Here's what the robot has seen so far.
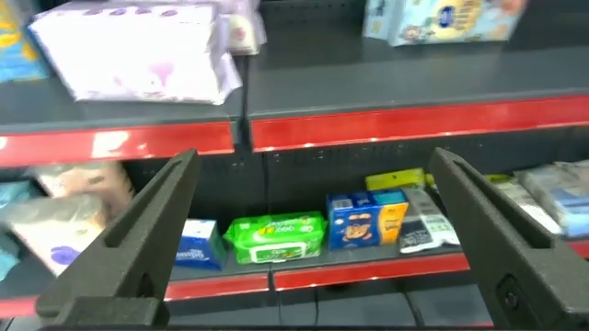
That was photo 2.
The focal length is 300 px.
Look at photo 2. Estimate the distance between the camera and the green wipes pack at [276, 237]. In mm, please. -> The green wipes pack at [276, 237] sits about 621 mm away.
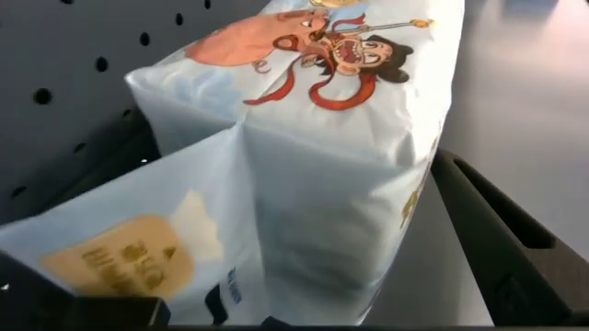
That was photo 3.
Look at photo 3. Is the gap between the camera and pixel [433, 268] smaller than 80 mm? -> no
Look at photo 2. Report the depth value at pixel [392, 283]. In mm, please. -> Around 1028 mm.
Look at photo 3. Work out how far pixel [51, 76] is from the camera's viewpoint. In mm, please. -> Maybe 105 mm.
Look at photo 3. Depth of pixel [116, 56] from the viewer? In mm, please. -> The camera is 125 mm from pixel [116, 56].
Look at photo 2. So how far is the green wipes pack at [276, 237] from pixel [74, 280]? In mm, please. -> About 561 mm apart.
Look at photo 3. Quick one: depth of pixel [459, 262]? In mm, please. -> 149 mm from the camera.
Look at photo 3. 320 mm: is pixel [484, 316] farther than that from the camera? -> no
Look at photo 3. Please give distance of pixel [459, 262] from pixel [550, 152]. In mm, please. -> My estimate is 113 mm.
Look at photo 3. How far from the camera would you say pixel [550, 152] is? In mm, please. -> 195 mm or so.
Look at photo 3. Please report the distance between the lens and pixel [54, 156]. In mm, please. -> I'd say 112 mm.
